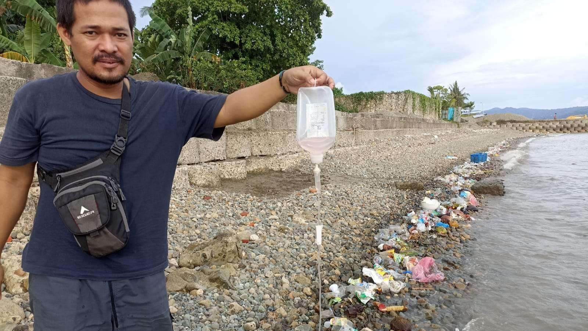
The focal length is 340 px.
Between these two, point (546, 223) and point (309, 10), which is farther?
point (309, 10)

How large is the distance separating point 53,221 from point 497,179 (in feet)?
33.1

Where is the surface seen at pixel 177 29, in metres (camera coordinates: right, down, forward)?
(-6.23, -7.23, 18.08)

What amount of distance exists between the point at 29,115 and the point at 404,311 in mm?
2827

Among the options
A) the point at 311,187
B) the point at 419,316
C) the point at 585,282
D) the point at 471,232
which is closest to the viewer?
the point at 419,316

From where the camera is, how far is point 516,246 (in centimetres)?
454

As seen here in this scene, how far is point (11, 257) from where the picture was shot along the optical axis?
108 inches

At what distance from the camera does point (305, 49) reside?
61.8 feet

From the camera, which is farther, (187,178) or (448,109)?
(448,109)

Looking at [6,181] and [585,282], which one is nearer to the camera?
[6,181]

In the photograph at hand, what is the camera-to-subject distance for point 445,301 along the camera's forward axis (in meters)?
3.04

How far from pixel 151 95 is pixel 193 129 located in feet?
0.73

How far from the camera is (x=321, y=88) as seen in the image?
167cm

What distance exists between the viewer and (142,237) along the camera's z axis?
135 cm

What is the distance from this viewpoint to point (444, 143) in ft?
70.3

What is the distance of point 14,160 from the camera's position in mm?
1233

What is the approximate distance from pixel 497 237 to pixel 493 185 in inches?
126

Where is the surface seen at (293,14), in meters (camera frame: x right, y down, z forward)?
(-0.05, -7.96, 17.84)

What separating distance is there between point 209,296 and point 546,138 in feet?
151

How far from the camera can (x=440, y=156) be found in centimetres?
1402

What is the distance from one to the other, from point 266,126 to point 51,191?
6601 mm

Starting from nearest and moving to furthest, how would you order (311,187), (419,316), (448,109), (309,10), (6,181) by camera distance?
1. (6,181)
2. (419,316)
3. (311,187)
4. (309,10)
5. (448,109)

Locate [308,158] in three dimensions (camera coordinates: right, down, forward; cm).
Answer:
(37, -18, 898)
